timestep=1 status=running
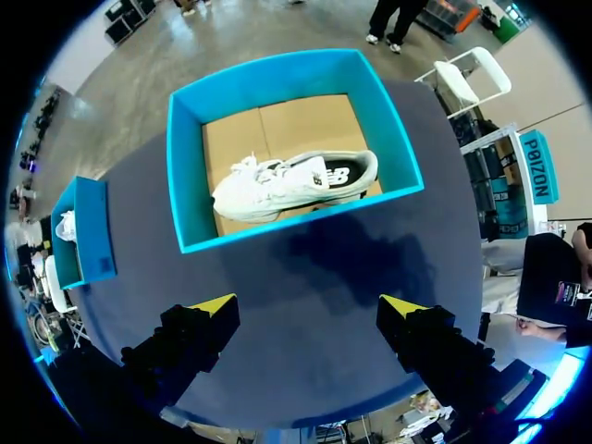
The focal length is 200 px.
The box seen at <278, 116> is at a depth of 0.377 metres.
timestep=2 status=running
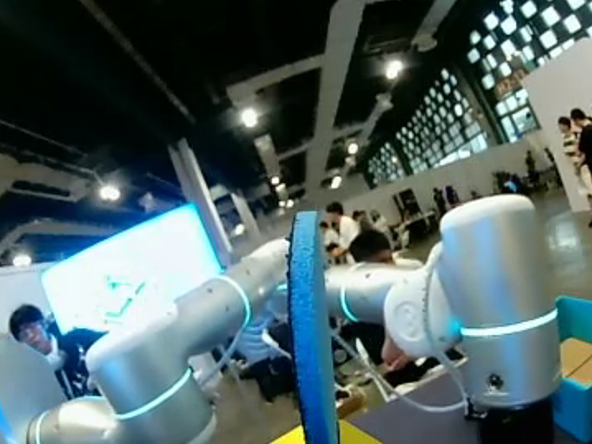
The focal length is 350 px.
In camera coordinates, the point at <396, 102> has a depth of 7.287 metres.
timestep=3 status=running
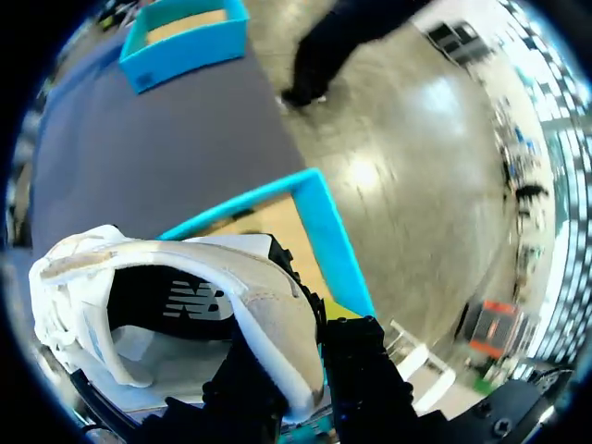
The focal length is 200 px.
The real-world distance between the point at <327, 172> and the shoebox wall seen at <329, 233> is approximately 1.054 metres.
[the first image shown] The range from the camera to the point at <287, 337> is 0.381 metres.
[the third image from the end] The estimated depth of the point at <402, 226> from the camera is 0.395 metres.
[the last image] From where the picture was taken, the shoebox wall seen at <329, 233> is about 0.331 metres away.
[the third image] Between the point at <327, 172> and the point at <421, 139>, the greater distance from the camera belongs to the point at <421, 139>.
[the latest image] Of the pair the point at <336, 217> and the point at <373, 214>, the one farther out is the point at <373, 214>.
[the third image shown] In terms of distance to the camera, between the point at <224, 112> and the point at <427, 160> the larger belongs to the point at <427, 160>.
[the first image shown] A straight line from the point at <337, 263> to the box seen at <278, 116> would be 0.339 metres long.
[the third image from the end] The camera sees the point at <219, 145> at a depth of 0.369 metres.
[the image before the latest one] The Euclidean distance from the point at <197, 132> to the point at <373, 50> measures 3.507 metres.
